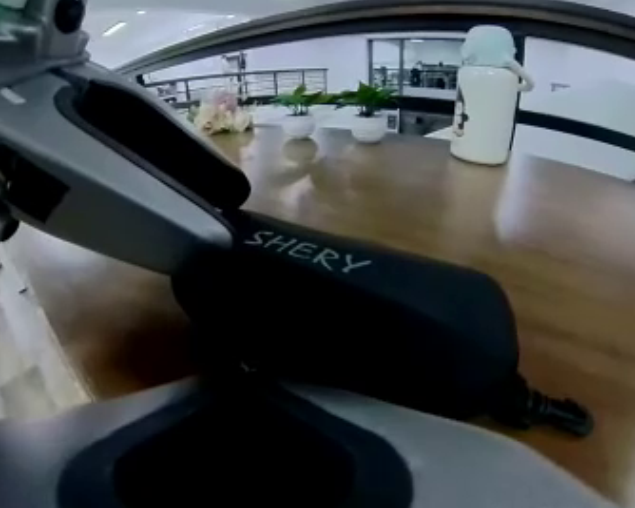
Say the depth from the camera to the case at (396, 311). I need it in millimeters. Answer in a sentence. From where the picture was taken, the case at (396, 311) is about 87 mm away.
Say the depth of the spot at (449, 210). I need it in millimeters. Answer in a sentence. From where the picture was taken, the spot at (449, 210) is about 262 mm away.
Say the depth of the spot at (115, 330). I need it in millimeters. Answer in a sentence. From where the picture was taken, the spot at (115, 330) is about 134 mm away.
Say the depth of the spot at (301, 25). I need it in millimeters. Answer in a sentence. From where the picture was taken, the spot at (301, 25) is about 584 mm away.
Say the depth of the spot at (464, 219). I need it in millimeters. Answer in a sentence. From where the picture was taken, the spot at (464, 219) is about 246 mm away.
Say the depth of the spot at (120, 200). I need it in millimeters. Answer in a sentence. From where the picture was taken, the spot at (120, 200) is about 68 mm away.
